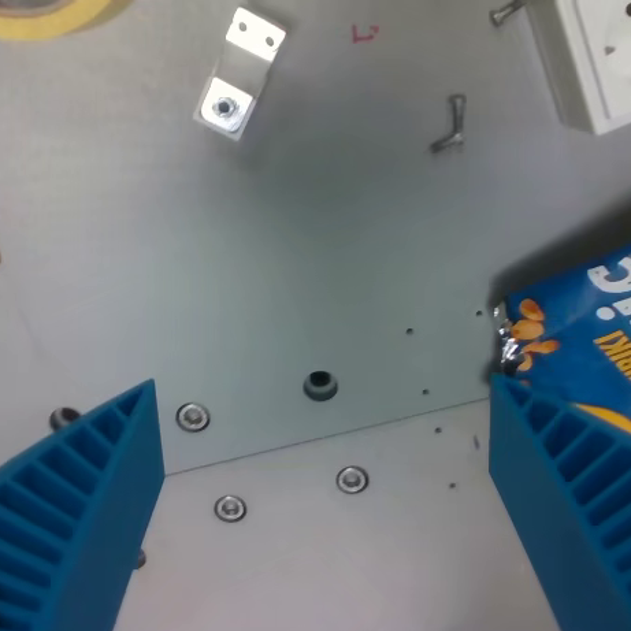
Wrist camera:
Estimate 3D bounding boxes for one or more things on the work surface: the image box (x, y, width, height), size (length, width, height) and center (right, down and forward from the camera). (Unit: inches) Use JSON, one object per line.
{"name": "metal bracket", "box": [194, 8, 92, 133], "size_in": [2.0, 0.9, 1.2], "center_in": [-1.3, -4.1, 14.4]}

